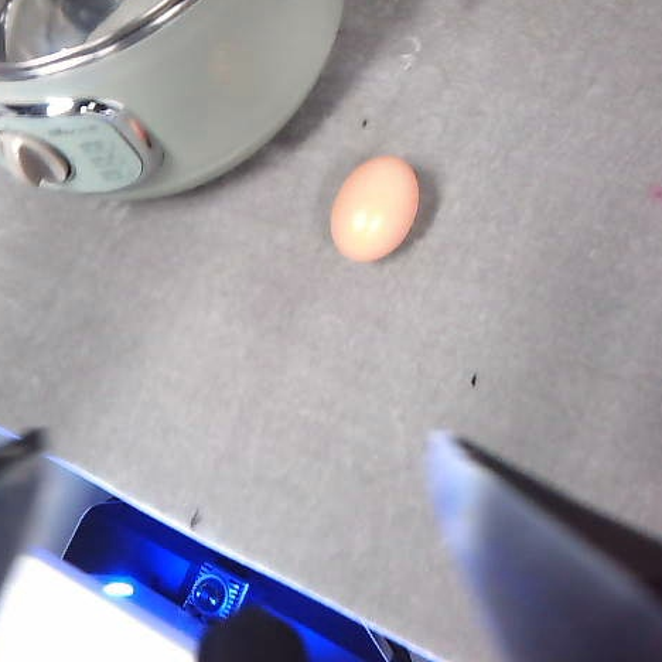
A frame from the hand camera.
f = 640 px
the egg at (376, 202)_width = 44 mm
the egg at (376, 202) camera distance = 333 mm
